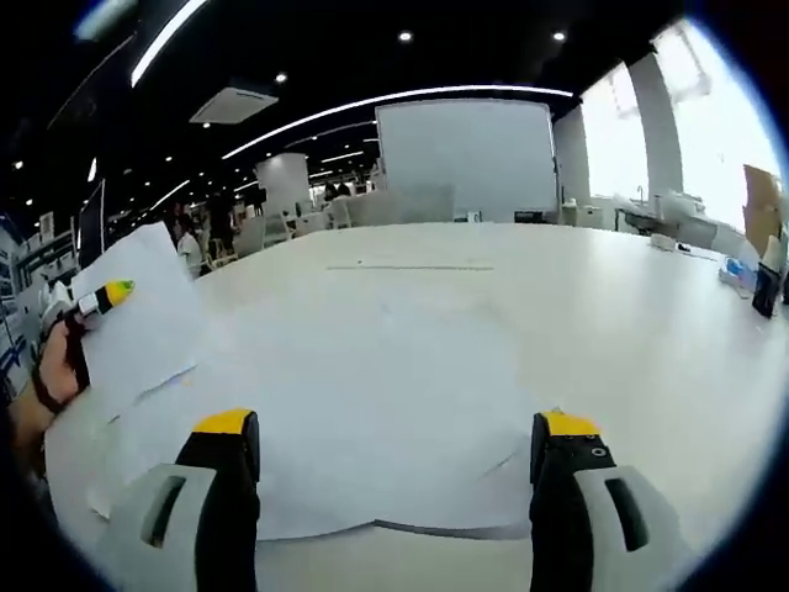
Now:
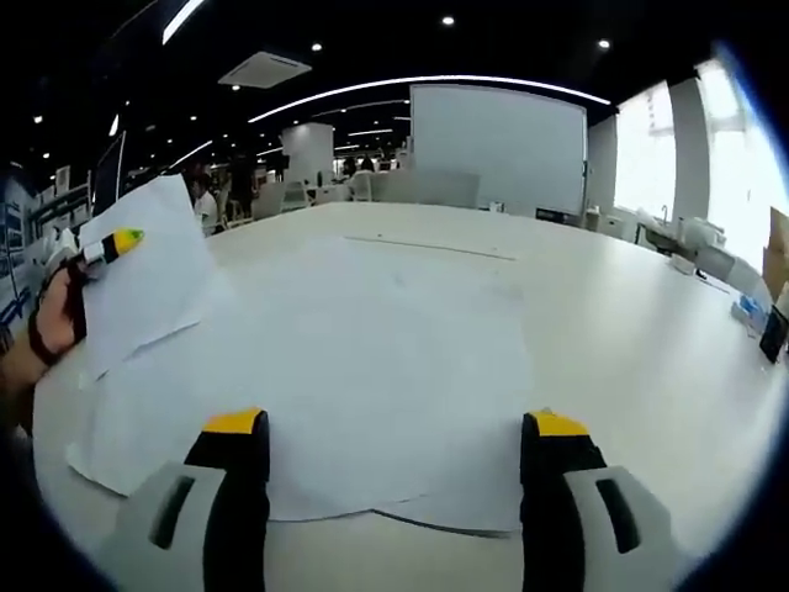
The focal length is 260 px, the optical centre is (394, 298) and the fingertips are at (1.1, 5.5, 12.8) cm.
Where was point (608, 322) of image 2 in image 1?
[598, 314]
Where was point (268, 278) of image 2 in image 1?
[252, 317]
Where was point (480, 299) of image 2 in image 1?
[466, 314]
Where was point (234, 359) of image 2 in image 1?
[231, 397]
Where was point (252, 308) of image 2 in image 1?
[241, 349]
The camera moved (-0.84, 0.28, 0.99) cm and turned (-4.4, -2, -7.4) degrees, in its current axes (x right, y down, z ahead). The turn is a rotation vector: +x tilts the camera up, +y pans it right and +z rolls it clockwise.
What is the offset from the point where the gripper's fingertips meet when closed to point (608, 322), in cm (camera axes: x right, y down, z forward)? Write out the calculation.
In image 1: (598, 314)
Lens distortion: too large to triangulate
Estimated depth ≈ 20.2 cm
Right of the camera ≈ 22.3 cm
Down from the camera ≈ 2.5 cm
Offset = (right, down, depth) - fingertips = (22.3, 2.5, 20.2) - (1.1, 5.5, 12.8) = (21.2, -3.0, 7.4) cm
Between the fingers? no
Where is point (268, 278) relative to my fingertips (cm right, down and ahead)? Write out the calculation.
In image 1: (252, 317)
Lens distortion: too large to triangulate
Estimated depth ≈ 29.5 cm
Right of the camera ≈ -15.8 cm
Down from the camera ≈ -2.6 cm
Offset = (right, down, depth) - fingertips = (-15.8, -2.6, 29.5) - (1.1, 5.5, 12.8) = (-16.9, -8.1, 16.7) cm
Between the fingers? no
